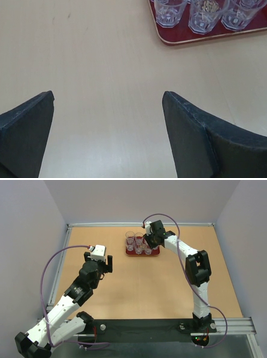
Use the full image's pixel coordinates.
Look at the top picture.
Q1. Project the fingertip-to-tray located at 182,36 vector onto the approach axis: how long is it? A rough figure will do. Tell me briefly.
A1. Close to 251 millimetres.

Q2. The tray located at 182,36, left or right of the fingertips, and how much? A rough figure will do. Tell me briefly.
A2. Close to 133 millimetres right.

